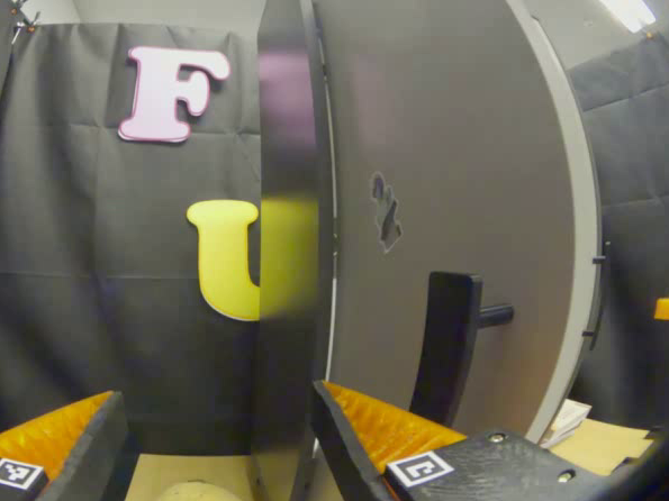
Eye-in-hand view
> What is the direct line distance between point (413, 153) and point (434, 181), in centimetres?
approx. 3 cm
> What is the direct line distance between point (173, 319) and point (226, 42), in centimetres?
approx. 91 cm
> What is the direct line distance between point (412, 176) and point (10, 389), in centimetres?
approx. 89 cm
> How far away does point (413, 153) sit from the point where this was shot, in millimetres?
approx. 245 mm
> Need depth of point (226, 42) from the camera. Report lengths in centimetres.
approx. 85 cm
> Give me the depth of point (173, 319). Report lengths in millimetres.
approx. 737 mm
